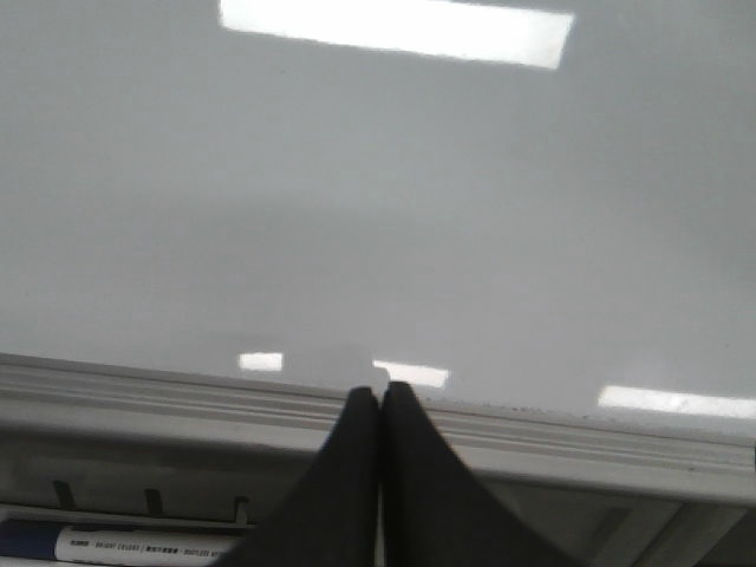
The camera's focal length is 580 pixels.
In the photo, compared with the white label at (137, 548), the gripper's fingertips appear higher.
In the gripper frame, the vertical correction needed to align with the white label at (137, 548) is 141 millimeters down.
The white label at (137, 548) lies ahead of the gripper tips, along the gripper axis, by 108 millimeters.
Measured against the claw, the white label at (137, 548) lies left.
